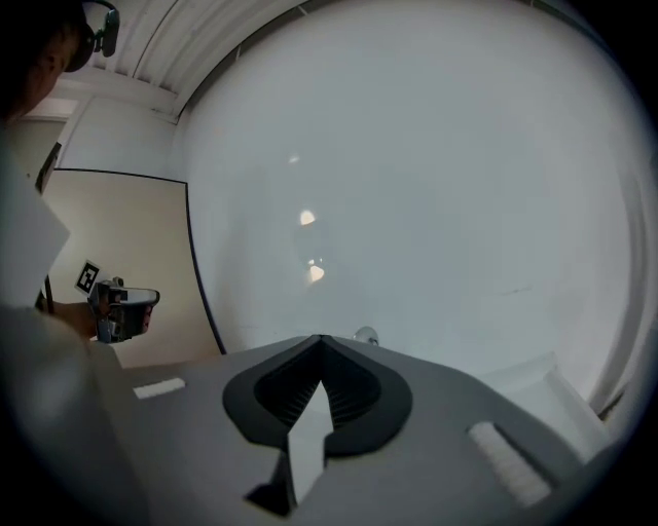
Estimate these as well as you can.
The estimated depth of the surface at <464, 276> from the camera is 0.250 m.
Measured from the camera, the farther of the surface at <271, 253> and the surface at <258, 338> is the surface at <258, 338>.
As the crow flies, the surface at <200, 178> to the surface at <273, 269> is 0.751 m.
The surface at <200, 178> lies at roughly 0.669 m from the camera.
The camera sees the surface at <273, 269> at a depth of 0.466 m.
From the look of it, the surface at <264, 199> is 0.457 m from the camera.
The surface at <446, 344> has a depth from the camera of 0.269 m.
